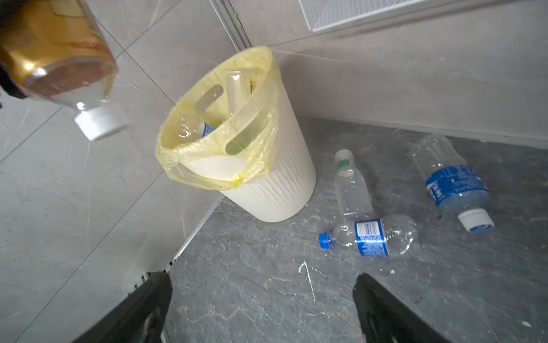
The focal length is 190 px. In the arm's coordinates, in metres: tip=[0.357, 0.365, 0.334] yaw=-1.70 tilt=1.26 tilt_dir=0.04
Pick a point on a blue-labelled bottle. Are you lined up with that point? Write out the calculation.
Blue-labelled bottle: at (459, 192)
Where the gripper would land if lowered vertically: (354, 335)
Gap right in the image ~ 0.208 m
Gap up in the image ~ 0.146 m
Image right, in the arm's axes = (cos(yaw), sin(yaw)) = (cos(-1.70), sin(-1.70)) = (-0.129, -0.992)
Image up, in the arm's axes = (-sin(yaw), cos(yaw)) = (0.992, -0.129)
Move = gap right * image right + gap up * image up = 0.208 * (-0.129, -0.992) + 0.146 * (0.992, -0.129) = (0.118, -0.225) m
New position = tip + move = (0.357, 0.365) + (0.118, -0.225) = (0.475, 0.140) m
Distance to move = sqrt(0.118**2 + (-0.225)**2) = 0.254 m
Lined up (within 0.02 m)? 0.254 >= 0.02, so no
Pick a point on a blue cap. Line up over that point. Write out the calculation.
Blue cap: at (326, 238)
Where the gripper would land if lowered vertically: (354, 335)
Gap right in the image ~ -0.004 m
Gap up in the image ~ 0.136 m
Image right, in the arm's axes = (cos(yaw), sin(yaw)) = (cos(-1.70), sin(-1.70)) = (-0.129, -0.992)
Image up, in the arm's axes = (-sin(yaw), cos(yaw)) = (0.992, -0.129)
Move = gap right * image right + gap up * image up = -0.004 * (-0.129, -0.992) + 0.136 * (0.992, -0.129) = (0.135, -0.014) m
New position = tip + move = (0.357, 0.365) + (0.135, -0.014) = (0.492, 0.351) m
Distance to move = sqrt(0.135**2 + (-0.014)**2) = 0.136 m
Lined up before moving (within 0.02 m)? 0.136 >= 0.02, so no
